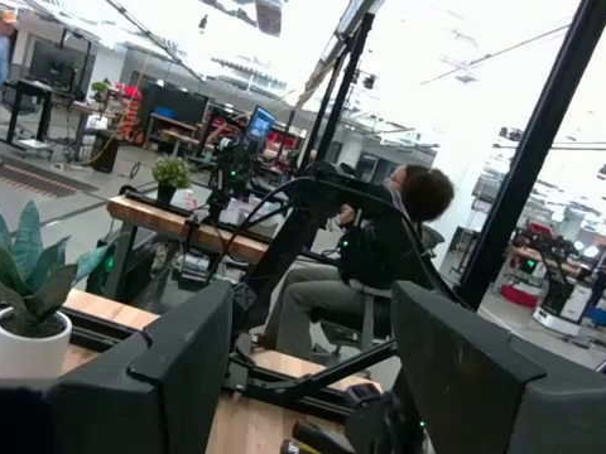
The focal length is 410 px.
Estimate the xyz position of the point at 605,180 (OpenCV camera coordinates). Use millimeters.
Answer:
(3217, -491, 4494)

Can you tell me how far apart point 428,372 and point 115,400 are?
6.4cm

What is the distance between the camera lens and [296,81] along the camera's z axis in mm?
4993

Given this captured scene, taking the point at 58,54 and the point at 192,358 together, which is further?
the point at 58,54

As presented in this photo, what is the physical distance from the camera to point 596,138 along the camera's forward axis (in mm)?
4521

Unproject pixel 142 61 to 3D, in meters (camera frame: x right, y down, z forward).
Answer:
(-1.976, -2.036, 4.903)

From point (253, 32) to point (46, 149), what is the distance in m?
3.00

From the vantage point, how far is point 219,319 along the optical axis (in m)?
0.08

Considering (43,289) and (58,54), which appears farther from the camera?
(58,54)

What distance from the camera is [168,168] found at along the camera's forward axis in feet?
6.30

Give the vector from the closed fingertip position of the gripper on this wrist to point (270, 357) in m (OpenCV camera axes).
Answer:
(-0.072, 0.249, 0.727)

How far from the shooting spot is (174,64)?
4.91 meters

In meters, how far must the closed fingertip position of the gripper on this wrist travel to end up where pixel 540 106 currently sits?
0.68

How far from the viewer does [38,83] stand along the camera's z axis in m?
4.76

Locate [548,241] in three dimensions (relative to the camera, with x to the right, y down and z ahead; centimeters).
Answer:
(282.4, 16.8, 483.3)

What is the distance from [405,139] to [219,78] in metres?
2.41

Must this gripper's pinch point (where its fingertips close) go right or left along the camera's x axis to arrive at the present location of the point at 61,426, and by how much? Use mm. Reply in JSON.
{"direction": "left", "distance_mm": 25}

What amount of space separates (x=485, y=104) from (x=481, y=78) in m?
0.28

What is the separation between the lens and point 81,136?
4.93 metres

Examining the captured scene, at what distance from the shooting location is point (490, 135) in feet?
15.35

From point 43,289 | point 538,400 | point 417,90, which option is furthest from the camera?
point 417,90

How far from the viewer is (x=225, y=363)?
0.302 feet

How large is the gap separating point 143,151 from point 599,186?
5237 millimetres

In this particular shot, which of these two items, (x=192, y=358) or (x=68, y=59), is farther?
(x=68, y=59)

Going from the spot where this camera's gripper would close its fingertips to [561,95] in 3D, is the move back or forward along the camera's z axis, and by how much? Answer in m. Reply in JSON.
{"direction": "forward", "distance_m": 0.526}

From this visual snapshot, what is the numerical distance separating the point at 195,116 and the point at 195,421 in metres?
5.30

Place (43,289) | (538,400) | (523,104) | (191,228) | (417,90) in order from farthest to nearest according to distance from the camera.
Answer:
(417,90) > (523,104) > (191,228) > (43,289) > (538,400)
